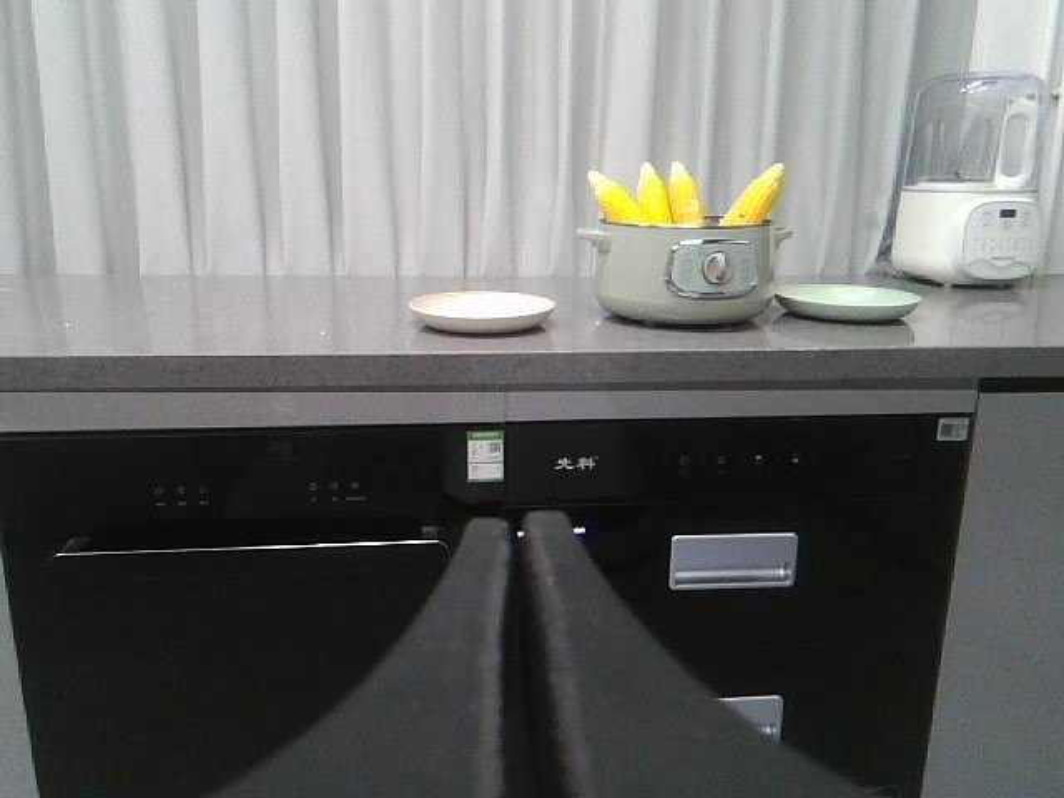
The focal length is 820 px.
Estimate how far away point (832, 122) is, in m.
1.545
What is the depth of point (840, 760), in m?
1.144
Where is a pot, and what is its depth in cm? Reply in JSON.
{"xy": [707, 273], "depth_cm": 102.5}
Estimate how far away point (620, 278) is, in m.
1.083
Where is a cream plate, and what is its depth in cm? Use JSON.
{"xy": [837, 303], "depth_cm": 111.3}
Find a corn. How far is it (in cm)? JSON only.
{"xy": [752, 208], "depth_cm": 111.8}
